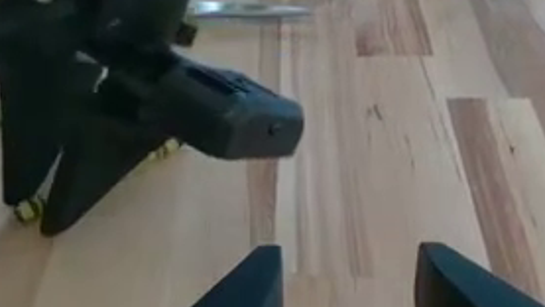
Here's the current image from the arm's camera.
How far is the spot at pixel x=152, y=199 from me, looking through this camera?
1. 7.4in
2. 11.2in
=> 2
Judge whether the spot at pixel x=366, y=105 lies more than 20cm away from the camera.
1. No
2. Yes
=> 2
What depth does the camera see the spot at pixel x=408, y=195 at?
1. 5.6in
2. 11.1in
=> 2
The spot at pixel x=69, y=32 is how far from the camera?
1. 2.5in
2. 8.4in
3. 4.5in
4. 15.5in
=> 2
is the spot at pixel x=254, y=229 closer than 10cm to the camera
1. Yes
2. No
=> 2
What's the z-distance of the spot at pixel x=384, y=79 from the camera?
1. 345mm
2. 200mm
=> 1
